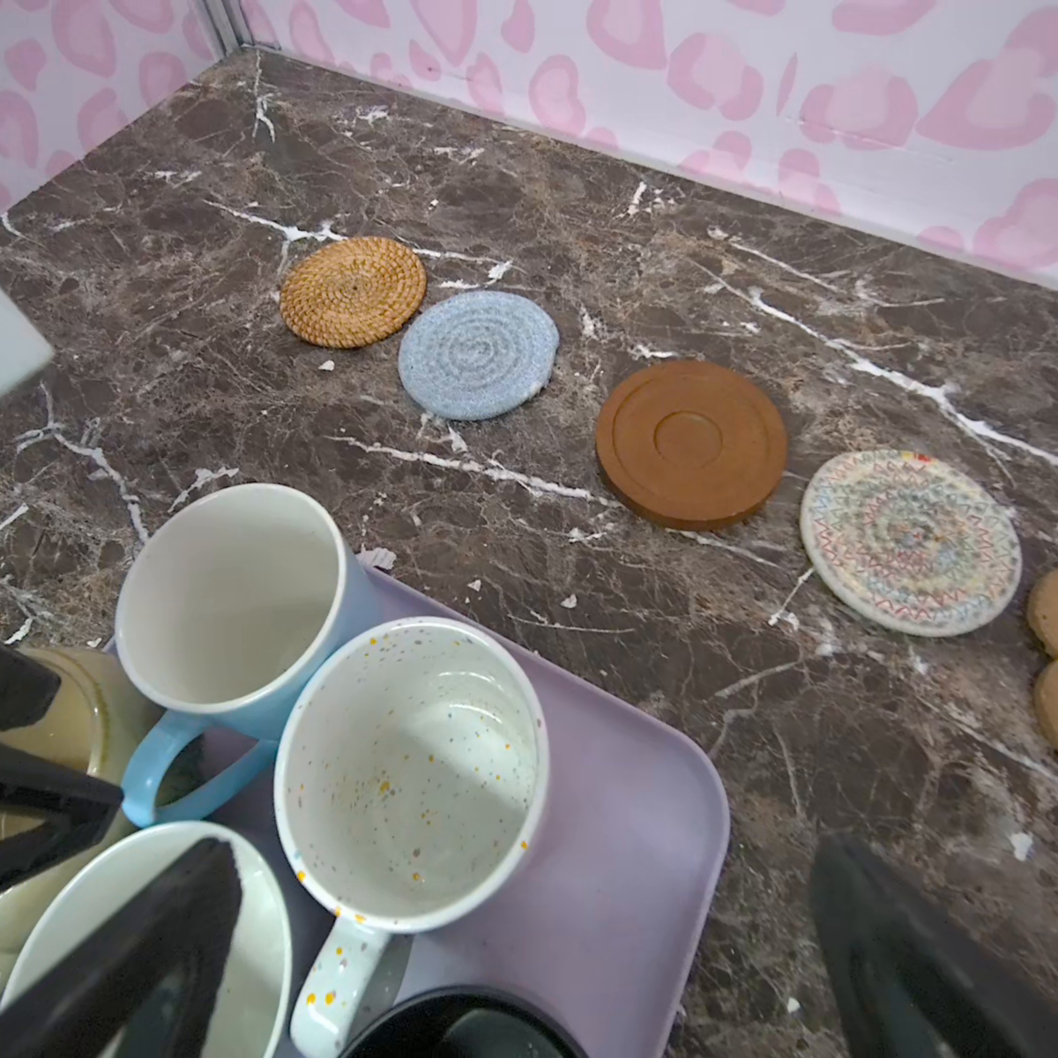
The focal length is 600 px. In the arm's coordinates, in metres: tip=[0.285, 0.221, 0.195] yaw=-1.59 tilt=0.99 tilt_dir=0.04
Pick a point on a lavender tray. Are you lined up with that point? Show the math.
Lavender tray: at (586, 938)
Going straight down, the gripper lands at: (546, 884)
Gap right in the image ≈ 0.016 m
Gap up in the image ≈ -0.019 m
Image right, in the arm's axes = (cos(yaw), sin(yaw)) = (cos(-1.59), sin(-1.59)) = (-0.019, -1.000)
Image up, in the arm's axes = (-sin(yaw), cos(yaw)) = (1.000, -0.019)
Move = gap right × image right + gap up × image up = 0.016 × (-0.019, -1.000) + (-0.019) × (1.000, -0.019) = (-0.019, -0.016) m
New position = tip + move = (0.285, 0.221) + (-0.019, -0.016) = (0.266, 0.205) m
Length of the move = √((-0.019)² + (-0.016)²) = 0.025 m
Lined up (within 0.02 m)? 0.025 ≥ 0.02, so no
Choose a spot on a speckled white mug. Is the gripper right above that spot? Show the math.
Speckled white mug: at (410, 787)
Going straight down, the gripper lands at: (546, 884)
Gap right in the image ≈ -0.061 m
Gap up in the image ≈ 0.036 m
Image right, in the arm's axes = (cos(yaw), sin(yaw)) = (cos(-1.59), sin(-1.59)) = (-0.019, -1.000)
Image up, in the arm's axes = (-sin(yaw), cos(yaw)) = (1.000, -0.019)
Move = gap right × image right + gap up × image up = -0.061 × (-0.019, -1.000) + 0.036 × (1.000, -0.019) = (0.037, 0.060) m
New position = tip + move = (0.285, 0.221) + (0.037, 0.060) = (0.322, 0.281) m
Length of the move = √(0.037² + 0.060²) = 0.070 m
Lined up (within 0.02 m)? 0.070 ≥ 0.02, so no
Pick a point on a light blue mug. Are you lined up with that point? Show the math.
Light blue mug: at (245, 597)
Going straight down, the gripper lands at: (546, 884)
Gap right in the image ≈ -0.128 m
Gap up in the image ≈ 0.103 m
Image right, in the arm's axes = (cos(yaw), sin(yaw)) = (cos(-1.59), sin(-1.59)) = (-0.019, -1.000)
Image up, in the arm's axes = (-sin(yaw), cos(yaw)) = (1.000, -0.019)
Move = gap right × image right + gap up × image up = -0.128 × (-0.019, -1.000) + 0.103 × (1.000, -0.019) = (0.105, 0.126) m
New position = tip + move = (0.285, 0.221) + (0.105, 0.126) = (0.390, 0.347) m
Length of the move = √(0.105² + 0.126²) = 0.164 m
Lined up (within 0.02 m)? 0.164 ≥ 0.02, so no
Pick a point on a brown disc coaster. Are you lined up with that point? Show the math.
Brown disc coaster: at (692, 443)
Going straight down, the gripper lands at: (546, 884)
Gap right in the image ≈ 0.092 m
Gap up in the image ≈ 0.212 m
Image right, in the arm's axes = (cos(yaw), sin(yaw)) = (cos(-1.59), sin(-1.59)) = (-0.019, -1.000)
Image up, in the arm's axes = (-sin(yaw), cos(yaw)) = (1.000, -0.019)
Move = gap right × image right + gap up × image up = 0.092 × (-0.019, -1.000) + 0.212 × (1.000, -0.019) = (0.210, -0.096) m
New position = tip + move = (0.285, 0.221) + (0.210, -0.096) = (0.495, 0.125) m
Length of the move = √(0.210² + (-0.096)²) = 0.231 m
Lined up (within 0.02 m)? 0.231 ≥ 0.02, so no
